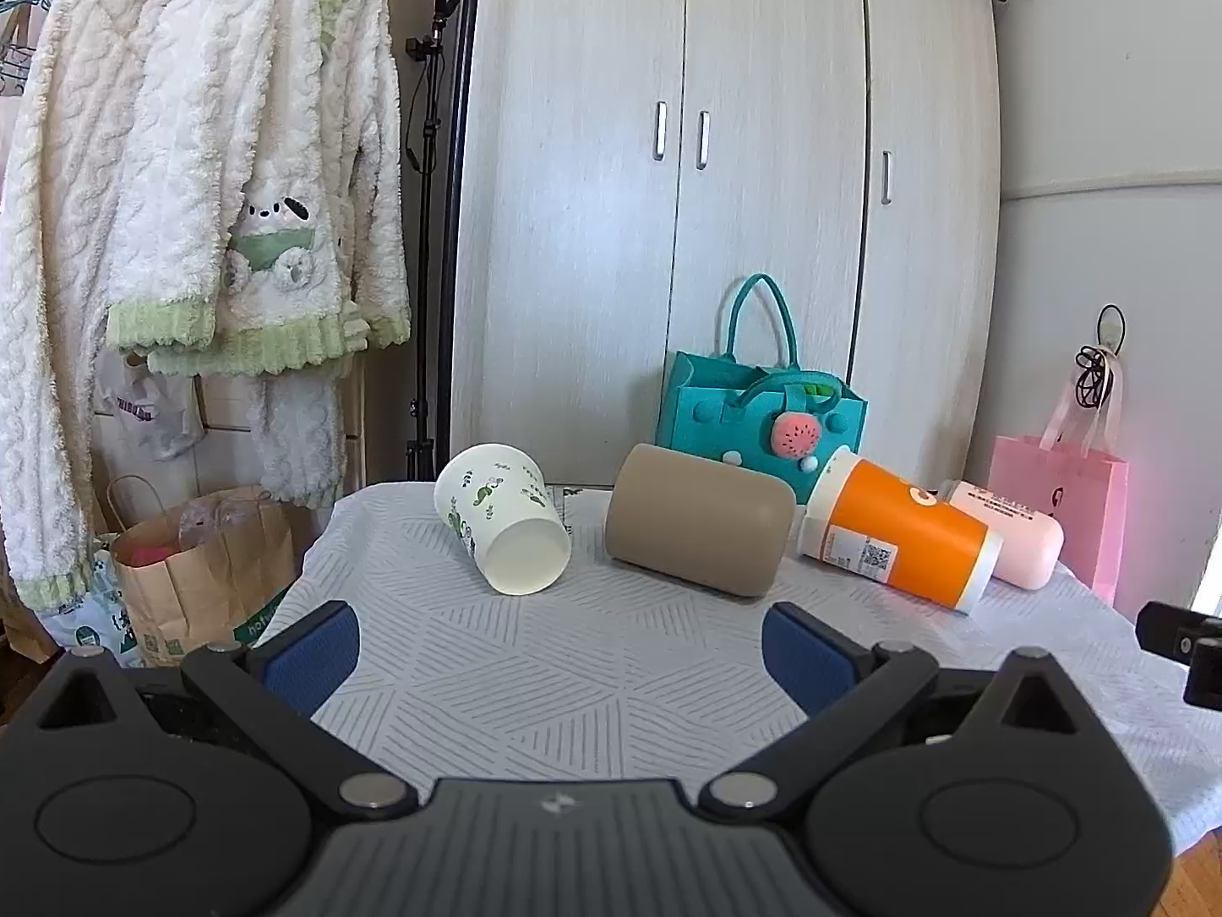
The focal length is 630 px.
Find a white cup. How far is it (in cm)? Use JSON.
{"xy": [492, 497], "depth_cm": 35.6}
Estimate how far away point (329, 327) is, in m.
0.677
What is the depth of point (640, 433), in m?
1.045
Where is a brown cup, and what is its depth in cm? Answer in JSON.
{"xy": [712, 523], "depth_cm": 35.2}
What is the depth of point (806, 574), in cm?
39.7
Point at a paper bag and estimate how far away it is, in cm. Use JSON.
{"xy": [219, 588], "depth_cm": 84.5}
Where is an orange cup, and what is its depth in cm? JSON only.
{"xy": [867, 523], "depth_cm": 37.0}
